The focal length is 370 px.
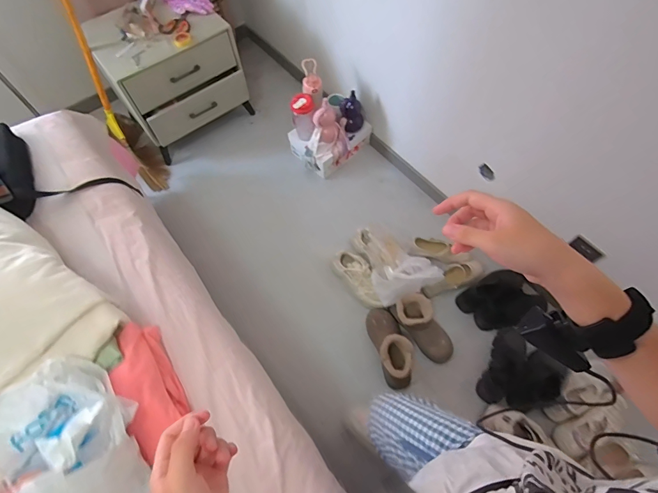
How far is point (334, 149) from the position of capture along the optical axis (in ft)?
5.017

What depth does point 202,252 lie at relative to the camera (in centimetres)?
163.7

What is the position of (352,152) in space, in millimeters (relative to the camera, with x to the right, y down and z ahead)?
(101, -410, 1609)

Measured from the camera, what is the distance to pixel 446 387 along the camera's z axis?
54.22 inches

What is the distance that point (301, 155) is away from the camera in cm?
157.4

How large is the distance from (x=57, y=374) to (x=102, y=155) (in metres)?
0.718

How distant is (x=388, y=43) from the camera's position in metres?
1.291

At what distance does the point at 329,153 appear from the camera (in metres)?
1.522

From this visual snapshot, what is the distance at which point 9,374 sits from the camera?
63.4 centimetres

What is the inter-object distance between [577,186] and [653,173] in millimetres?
205

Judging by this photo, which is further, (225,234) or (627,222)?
(225,234)

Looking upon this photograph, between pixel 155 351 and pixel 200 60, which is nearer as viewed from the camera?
pixel 155 351

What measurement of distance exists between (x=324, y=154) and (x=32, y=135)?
37.68 inches

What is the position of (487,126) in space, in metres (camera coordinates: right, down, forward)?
(0.501, -0.380, 1.169)

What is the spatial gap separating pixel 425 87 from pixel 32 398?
133.5 cm

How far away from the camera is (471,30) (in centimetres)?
104.0

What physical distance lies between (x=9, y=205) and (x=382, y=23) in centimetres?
122.3

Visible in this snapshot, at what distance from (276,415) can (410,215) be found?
40.04 inches

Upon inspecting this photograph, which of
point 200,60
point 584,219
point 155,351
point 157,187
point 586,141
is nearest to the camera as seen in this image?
point 155,351

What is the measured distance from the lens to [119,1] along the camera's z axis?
147.0 centimetres

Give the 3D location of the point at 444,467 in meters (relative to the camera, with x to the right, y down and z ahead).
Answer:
(0.140, 0.266, 0.445)

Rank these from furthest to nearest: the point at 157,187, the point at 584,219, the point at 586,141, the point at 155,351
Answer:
the point at 157,187 > the point at 584,219 > the point at 586,141 > the point at 155,351
